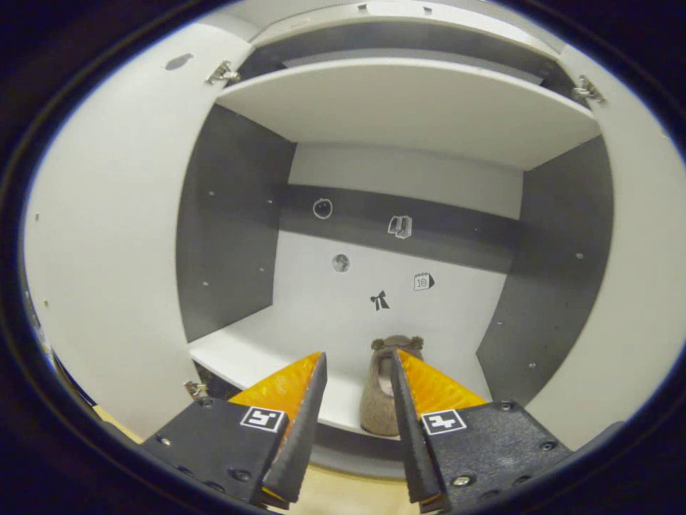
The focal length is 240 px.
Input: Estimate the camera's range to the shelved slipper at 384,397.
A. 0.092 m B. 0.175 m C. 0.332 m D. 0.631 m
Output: B
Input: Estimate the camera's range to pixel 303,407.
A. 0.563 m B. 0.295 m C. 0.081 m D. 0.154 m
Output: C
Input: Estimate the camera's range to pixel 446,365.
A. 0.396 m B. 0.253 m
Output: A
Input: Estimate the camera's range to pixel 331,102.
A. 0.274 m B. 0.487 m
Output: A
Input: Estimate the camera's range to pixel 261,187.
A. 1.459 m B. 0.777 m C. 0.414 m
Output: C
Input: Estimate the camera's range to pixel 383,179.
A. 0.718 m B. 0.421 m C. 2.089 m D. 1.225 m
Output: B
